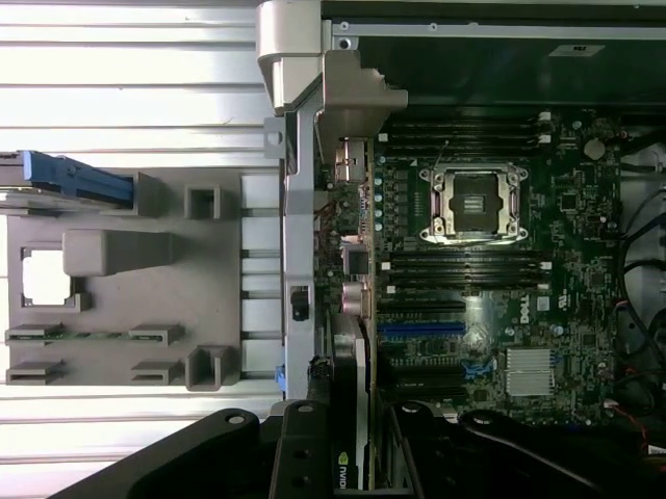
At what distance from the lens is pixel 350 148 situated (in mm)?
142

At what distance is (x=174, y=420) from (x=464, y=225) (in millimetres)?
334

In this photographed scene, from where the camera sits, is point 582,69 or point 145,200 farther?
point 145,200

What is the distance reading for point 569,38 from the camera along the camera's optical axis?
0.771 feet

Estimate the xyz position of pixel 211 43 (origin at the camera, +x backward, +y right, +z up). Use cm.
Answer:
(-38.3, -11.3, 19.9)

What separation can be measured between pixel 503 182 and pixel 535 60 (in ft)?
0.394

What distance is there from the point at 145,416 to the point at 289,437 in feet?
1.208

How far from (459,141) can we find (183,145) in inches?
10.14

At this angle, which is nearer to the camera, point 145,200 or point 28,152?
point 28,152

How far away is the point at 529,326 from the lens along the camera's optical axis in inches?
15.26

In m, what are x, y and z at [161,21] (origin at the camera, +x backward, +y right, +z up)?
(-0.381, -0.160, 0.219)

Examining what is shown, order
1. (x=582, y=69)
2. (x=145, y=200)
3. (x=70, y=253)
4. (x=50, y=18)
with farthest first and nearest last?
1. (x=50, y=18)
2. (x=145, y=200)
3. (x=582, y=69)
4. (x=70, y=253)

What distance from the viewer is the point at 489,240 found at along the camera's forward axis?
38.1cm

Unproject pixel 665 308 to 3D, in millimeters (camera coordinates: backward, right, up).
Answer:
(-377, 310, -50)

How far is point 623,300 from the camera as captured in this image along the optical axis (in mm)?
375

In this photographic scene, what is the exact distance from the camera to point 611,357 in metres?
0.391

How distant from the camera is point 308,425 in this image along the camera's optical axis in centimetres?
9.7

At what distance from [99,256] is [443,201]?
28.0 centimetres

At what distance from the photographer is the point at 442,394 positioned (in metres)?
0.385

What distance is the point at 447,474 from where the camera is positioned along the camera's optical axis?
0.253 feet

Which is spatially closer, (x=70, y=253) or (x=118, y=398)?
(x=70, y=253)

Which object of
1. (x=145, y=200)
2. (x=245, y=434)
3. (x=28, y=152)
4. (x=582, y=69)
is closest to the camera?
(x=245, y=434)
